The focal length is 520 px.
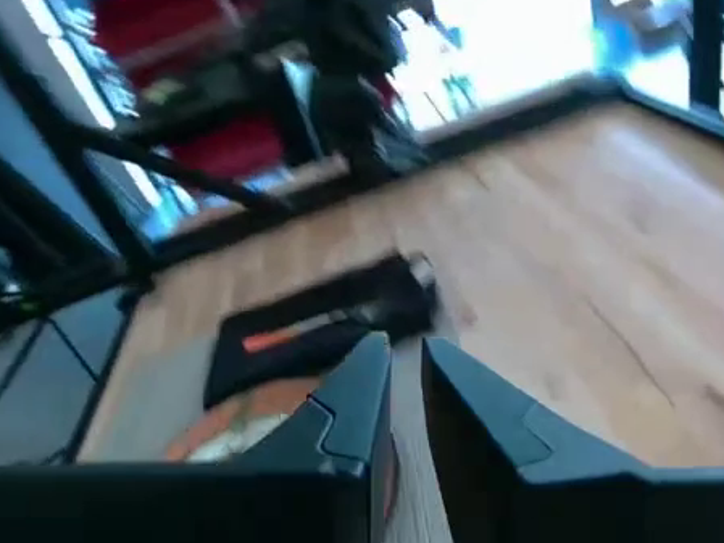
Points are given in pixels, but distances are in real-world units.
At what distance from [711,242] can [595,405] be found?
0.220m

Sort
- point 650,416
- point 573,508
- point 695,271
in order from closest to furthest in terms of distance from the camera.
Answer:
point 573,508, point 650,416, point 695,271

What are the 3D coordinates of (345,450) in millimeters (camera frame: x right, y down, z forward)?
(-2, 21, 60)

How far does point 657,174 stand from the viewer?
1.968ft

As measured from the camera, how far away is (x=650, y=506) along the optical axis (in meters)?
0.037

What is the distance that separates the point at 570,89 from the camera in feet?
2.918

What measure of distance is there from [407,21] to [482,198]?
269 mm

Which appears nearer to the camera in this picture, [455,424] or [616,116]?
[455,424]

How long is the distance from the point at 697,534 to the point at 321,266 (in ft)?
2.095

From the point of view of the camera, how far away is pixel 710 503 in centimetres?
3.4

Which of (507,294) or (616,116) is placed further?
(616,116)

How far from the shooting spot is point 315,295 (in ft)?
1.993

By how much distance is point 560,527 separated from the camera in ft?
0.162

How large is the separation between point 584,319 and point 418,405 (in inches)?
6.45

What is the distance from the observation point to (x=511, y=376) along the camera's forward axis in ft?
1.402

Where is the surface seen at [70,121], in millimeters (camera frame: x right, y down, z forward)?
(-361, -186, 638)

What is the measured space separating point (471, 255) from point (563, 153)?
0.804ft

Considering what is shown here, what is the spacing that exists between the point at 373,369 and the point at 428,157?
798mm

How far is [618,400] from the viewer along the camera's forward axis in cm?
38.1

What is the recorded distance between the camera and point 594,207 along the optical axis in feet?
1.923

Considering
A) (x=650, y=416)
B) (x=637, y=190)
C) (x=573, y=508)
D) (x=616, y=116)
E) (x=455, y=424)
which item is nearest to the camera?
(x=573, y=508)

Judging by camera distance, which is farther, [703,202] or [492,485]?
[703,202]

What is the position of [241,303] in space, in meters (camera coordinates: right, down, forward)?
(-0.152, 0.040, 0.655)
